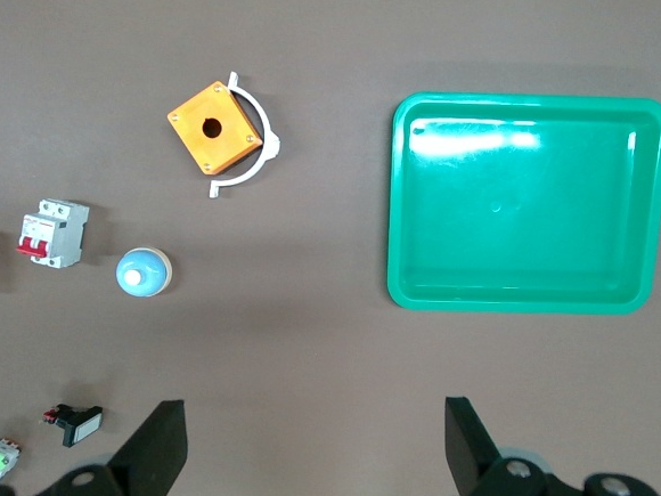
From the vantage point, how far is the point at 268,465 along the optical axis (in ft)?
2.033

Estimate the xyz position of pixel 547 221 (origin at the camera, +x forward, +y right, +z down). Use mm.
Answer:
(551, 277, -34)

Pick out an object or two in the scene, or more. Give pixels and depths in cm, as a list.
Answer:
- green tray [524, 221]: 55.2 cm

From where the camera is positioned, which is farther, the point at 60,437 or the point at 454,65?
the point at 60,437

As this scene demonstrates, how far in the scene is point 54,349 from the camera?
0.605m

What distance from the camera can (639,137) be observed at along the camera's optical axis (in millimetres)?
526

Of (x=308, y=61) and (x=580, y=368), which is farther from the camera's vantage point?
(x=580, y=368)

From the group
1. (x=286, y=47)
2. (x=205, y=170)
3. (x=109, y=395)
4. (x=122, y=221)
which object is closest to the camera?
(x=205, y=170)

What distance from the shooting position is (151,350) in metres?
0.600

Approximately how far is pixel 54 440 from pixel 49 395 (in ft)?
0.223

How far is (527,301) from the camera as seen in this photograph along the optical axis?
544 millimetres

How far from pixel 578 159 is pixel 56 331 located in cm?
71.7

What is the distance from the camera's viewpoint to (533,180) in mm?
544

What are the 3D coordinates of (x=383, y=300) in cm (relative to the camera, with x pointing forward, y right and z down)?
(57.7, 7.0, 6.8)

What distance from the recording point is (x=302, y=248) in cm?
57.0

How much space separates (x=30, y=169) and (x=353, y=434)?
549 mm

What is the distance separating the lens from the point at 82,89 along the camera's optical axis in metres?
0.550

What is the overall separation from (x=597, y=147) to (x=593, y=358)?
27.8cm
